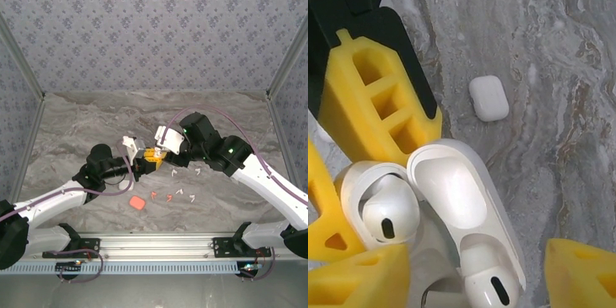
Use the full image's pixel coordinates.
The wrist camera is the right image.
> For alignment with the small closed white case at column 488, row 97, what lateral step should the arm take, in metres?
Something like 0.020 metres to the right.
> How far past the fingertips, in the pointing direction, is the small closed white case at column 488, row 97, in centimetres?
The small closed white case at column 488, row 97 is 32.3 centimetres ahead.
